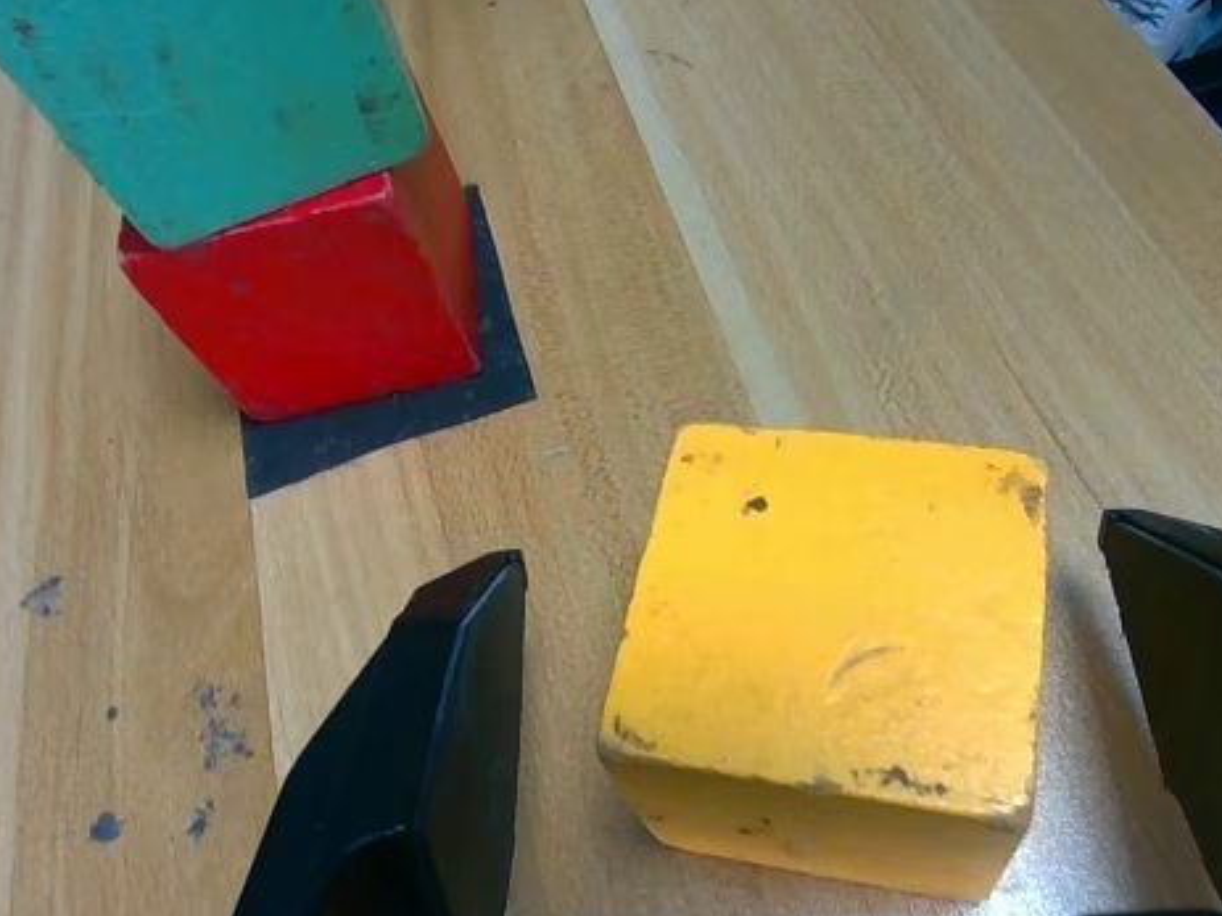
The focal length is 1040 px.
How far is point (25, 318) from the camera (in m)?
0.190
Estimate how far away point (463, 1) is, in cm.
21.9
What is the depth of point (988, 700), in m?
0.097
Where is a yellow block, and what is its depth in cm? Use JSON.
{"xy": [827, 653], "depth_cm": 10.2}
